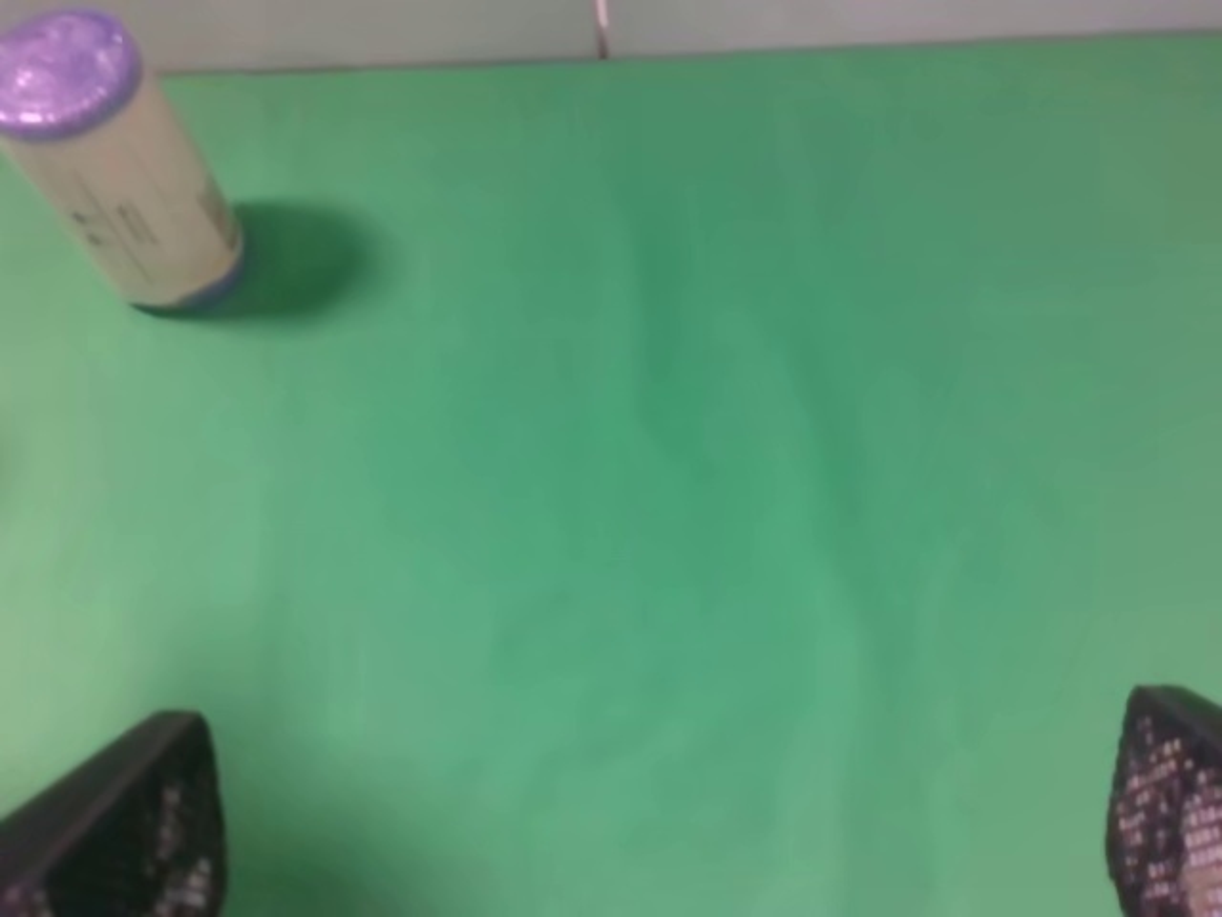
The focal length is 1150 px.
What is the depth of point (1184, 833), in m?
0.104
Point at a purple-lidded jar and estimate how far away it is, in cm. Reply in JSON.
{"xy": [121, 163], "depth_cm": 42.7}
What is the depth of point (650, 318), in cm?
48.1
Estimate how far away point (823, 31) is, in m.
0.534
